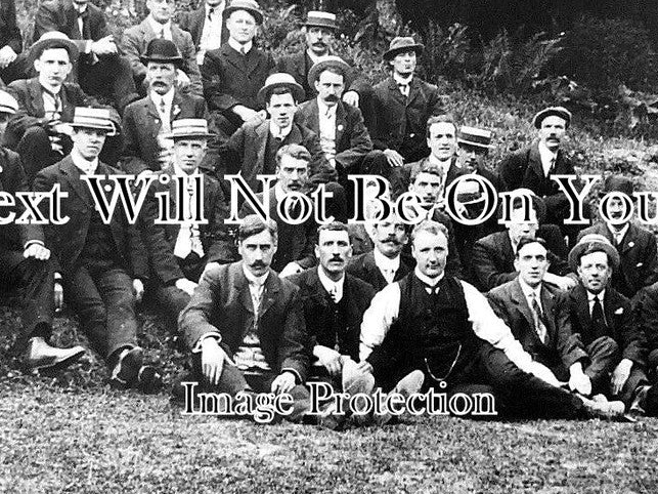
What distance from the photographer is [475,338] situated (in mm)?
6385

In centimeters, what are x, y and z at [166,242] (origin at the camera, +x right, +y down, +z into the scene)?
(-85, -2, 640)

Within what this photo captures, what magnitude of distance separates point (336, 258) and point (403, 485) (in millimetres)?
1194

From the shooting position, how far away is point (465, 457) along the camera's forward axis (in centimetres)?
625

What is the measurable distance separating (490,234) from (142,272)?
1.84 meters

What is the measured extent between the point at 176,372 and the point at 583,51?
311cm

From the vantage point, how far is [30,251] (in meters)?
6.28

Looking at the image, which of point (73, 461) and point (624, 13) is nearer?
point (73, 461)

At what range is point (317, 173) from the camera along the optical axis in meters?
6.61

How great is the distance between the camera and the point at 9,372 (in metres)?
6.33

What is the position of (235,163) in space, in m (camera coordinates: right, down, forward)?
(-0.50, -0.45, 6.63)

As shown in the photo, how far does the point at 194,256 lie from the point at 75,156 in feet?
2.66

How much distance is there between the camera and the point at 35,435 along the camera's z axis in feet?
20.4

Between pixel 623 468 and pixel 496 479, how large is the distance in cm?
66

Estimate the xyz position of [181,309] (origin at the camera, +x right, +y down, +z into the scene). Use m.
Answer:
(-0.76, 0.32, 6.32)

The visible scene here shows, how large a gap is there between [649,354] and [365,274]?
60.6 inches

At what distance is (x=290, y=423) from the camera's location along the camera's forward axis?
20.9ft

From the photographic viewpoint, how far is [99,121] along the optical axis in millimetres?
6397

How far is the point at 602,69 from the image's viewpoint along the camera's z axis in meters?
7.36
